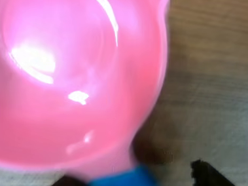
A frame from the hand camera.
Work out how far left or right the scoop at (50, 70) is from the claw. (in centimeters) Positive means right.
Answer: -3.8
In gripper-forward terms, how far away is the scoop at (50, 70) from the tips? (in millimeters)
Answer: 10
